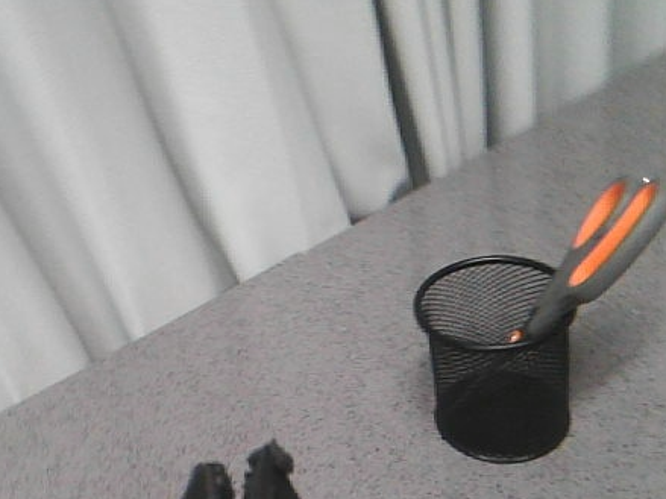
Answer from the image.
Give me a length estimate for the scissors. [cm] around 10.2 cm
Say the depth of the scissors. [cm] around 37.7 cm
